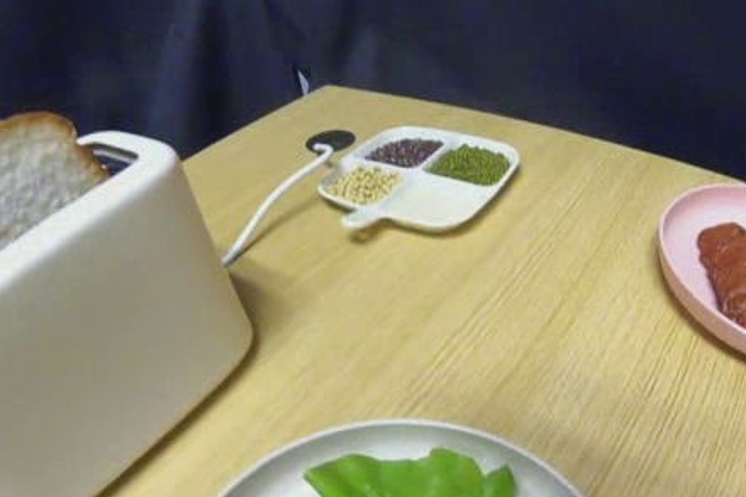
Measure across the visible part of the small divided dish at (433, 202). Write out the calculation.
Real span ≈ 16.1 cm
Opposite edges: (332, 173), (508, 182)
Apparent span = √((508 - 332)² + (182 - 173)²) = 176 px
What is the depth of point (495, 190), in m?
0.451
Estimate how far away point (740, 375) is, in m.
0.304
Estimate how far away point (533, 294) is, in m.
0.380
